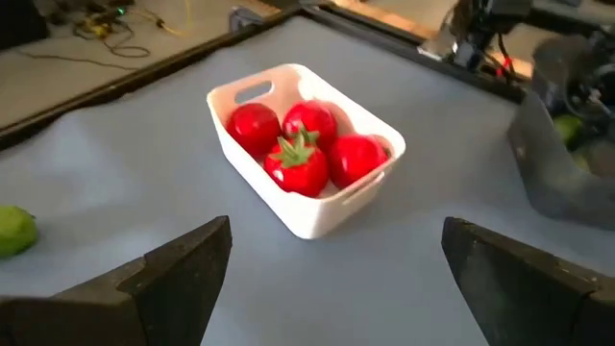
How far is the light-green lime at column 17, row 226 from the end effector fingertips?
(1) 15cm (2) 32cm
2
Along the viewing direction, how far away is the red tomato at column 253, row 125?
(1) 35cm (2) 71cm (3) 17cm (4) 142cm
1
Tell me which way, left or right, the TCP should go for the red tomato at column 253, row 125.
(1) right (2) left
2
